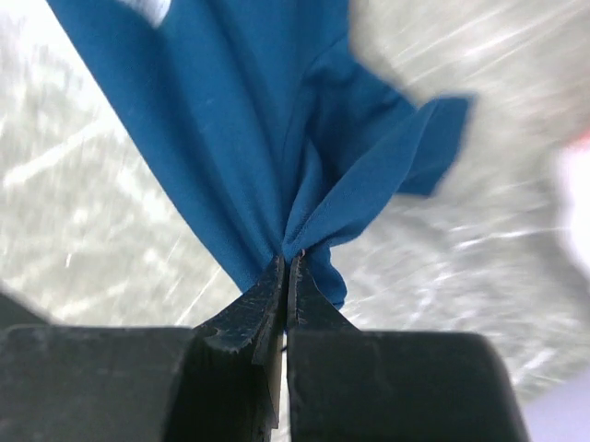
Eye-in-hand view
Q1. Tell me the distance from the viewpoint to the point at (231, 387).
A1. ~5.1 cm

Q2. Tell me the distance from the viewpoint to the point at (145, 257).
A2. ~32.2 cm

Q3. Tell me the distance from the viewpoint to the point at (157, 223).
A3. ~30.9 cm

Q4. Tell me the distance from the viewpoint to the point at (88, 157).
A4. ~29.2 cm

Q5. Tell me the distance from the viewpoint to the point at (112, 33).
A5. ~24.7 cm

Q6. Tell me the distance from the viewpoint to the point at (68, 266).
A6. ~33.0 cm

